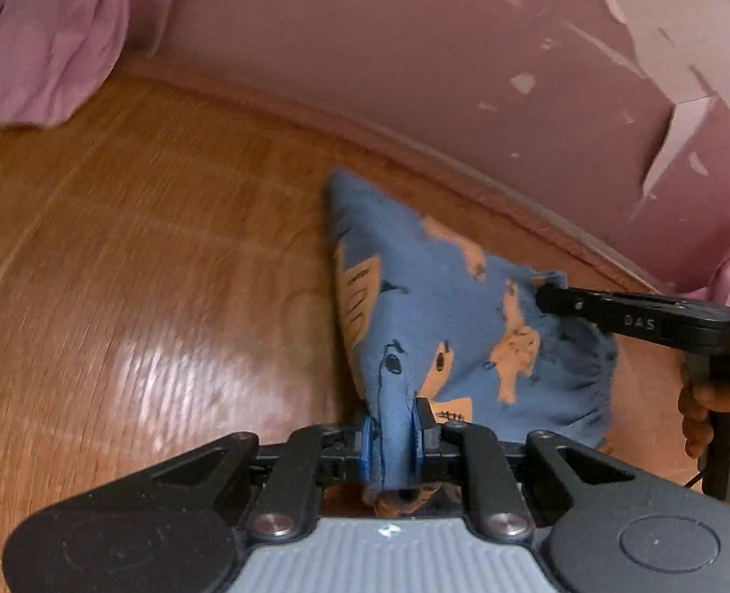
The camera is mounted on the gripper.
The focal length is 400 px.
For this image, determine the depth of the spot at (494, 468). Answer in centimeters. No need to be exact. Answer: The spot at (494, 468) sits 8 centimeters from the camera.
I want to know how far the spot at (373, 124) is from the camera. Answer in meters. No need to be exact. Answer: The spot at (373, 124) appears at a camera distance of 0.40 meters.
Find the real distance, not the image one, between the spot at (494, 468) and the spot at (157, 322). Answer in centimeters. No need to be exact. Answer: The spot at (494, 468) and the spot at (157, 322) sit about 15 centimeters from each other.
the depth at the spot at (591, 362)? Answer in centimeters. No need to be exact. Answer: From the lens, the spot at (591, 362) is about 24 centimeters away.
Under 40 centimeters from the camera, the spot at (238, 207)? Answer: yes
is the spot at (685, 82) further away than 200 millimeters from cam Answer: yes
